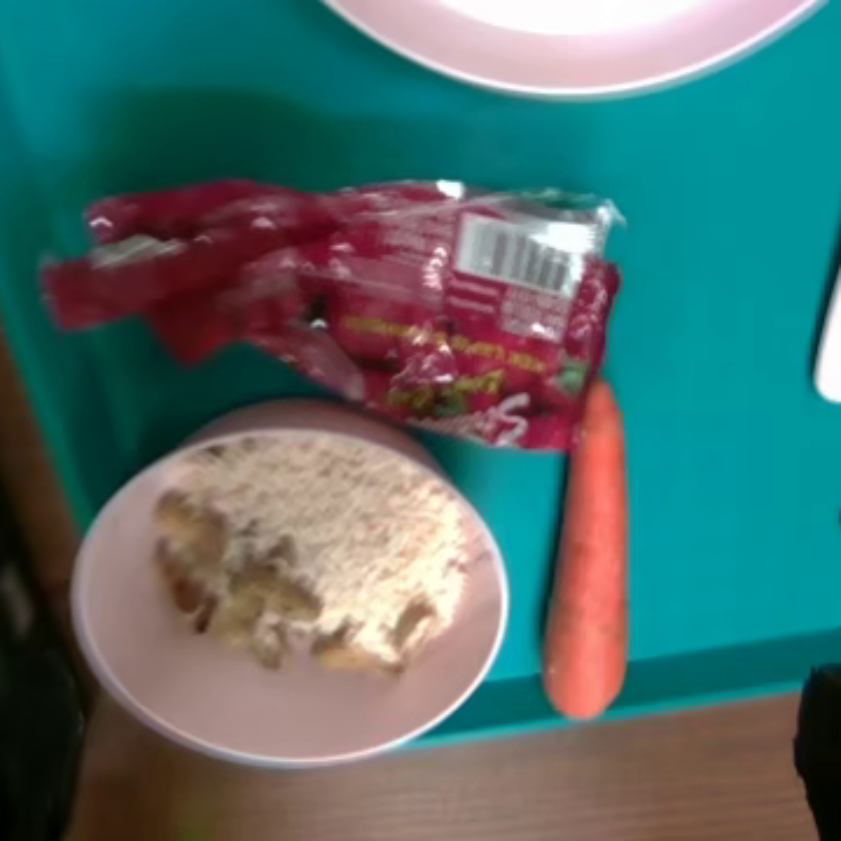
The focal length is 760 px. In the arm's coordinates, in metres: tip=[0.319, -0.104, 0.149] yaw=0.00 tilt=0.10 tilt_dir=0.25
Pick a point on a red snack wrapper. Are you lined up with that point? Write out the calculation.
Red snack wrapper: at (424, 288)
Where the gripper would land: (393, 348)
Error right in the picture ≈ 0.008 m
Error up in the picture ≈ 0.016 m
Picture right, in the arm's axes = (cos(yaw), sin(yaw)) = (cos(0.00), sin(0.00)) = (1.000, 0.000)
Picture up, in the arm's axes = (-sin(yaw), cos(yaw)) = (0.000, 1.000)
Move = error right × picture right + error up × picture up = 0.008 × (1.000, 0.000) + 0.016 × (0.000, 1.000) = (0.008, 0.016) m
Goal = tip + move = (0.319, -0.104) + (0.008, 0.016) = (0.327, -0.088) m
Distance to move = √(0.008² + 0.016²) = 0.018 m
Lined up (within 0.02 m)? 0.018 < 0.02, so yes
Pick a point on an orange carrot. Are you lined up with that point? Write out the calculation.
Orange carrot: at (589, 594)
Where the gripper would land: (393, 348)
Error right in the picture ≈ 0.063 m
Error up in the picture ≈ -0.087 m
Picture right, in the arm's axes = (cos(yaw), sin(yaw)) = (cos(0.00), sin(0.00)) = (1.000, 0.000)
Picture up, in the arm's axes = (-sin(yaw), cos(yaw)) = (0.000, 1.000)
Move = error right × picture right + error up × picture up = 0.063 × (1.000, 0.000) + (-0.087) × (0.000, 1.000) = (0.063, -0.087) m
Goal = tip + move = (0.319, -0.104) + (0.063, -0.087) = (0.382, -0.191) m
Distance to move = √(0.063² + (-0.087)²) = 0.107 m
Lined up (within 0.02 m)? 0.107 ≥ 0.02, so no
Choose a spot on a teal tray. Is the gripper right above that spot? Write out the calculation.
Teal tray: at (96, 96)
Where the gripper would land: (393, 348)
Error right in the picture ≈ -0.075 m
Error up in the picture ≈ 0.065 m
Picture right, in the arm's axes = (cos(yaw), sin(yaw)) = (cos(0.00), sin(0.00)) = (1.000, 0.000)
Picture up, in the arm's axes = (-sin(yaw), cos(yaw)) = (0.000, 1.000)
Move = error right × picture right + error up × picture up = -0.075 × (1.000, 0.000) + 0.065 × (0.000, 1.000) = (-0.075, 0.065) m
Goal = tip + move = (0.319, -0.104) + (-0.075, 0.065) = (0.244, -0.039) m
Distance to move = √((-0.075)² + 0.065²) = 0.099 m
Lined up (within 0.02 m)? 0.099 ≥ 0.02, so no
